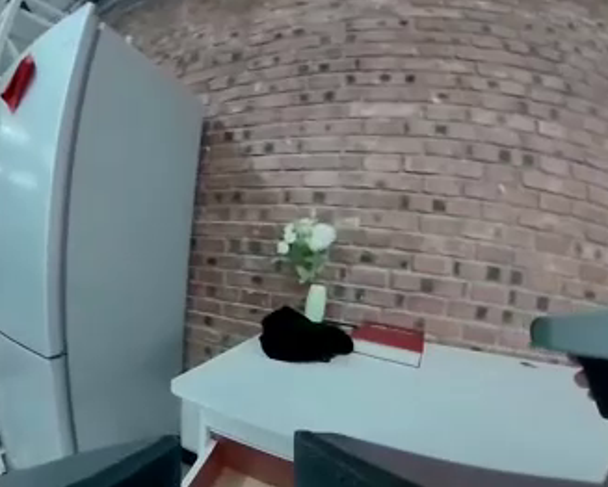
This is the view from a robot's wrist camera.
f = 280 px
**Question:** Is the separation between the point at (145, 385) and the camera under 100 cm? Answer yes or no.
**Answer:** Yes

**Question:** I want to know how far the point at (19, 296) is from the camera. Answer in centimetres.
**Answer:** 44.5 cm

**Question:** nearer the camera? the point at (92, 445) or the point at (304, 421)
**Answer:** The point at (304, 421)

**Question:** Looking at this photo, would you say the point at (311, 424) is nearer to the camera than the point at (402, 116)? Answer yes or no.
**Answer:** Yes

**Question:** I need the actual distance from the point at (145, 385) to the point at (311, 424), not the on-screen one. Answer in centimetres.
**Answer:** 69.2 cm

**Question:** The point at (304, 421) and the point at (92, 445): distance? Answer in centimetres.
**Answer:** 66.1 cm

